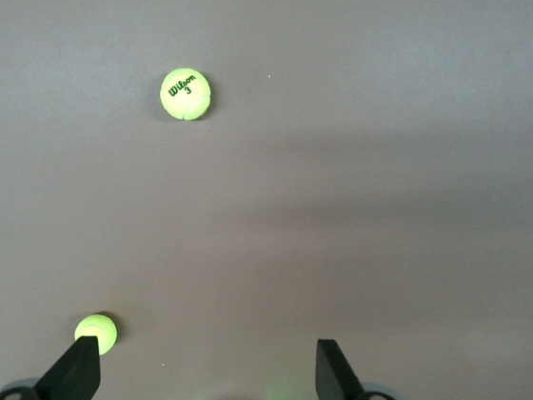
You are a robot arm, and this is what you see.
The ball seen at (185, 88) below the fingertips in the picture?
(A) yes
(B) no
B
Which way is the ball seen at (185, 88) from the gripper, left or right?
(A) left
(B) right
A
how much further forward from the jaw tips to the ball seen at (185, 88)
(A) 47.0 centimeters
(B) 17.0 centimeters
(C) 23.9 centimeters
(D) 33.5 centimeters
D
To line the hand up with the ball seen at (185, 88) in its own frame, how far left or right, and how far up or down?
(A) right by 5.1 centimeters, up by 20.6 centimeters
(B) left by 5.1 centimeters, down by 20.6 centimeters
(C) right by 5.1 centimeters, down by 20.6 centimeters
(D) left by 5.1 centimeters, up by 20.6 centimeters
D
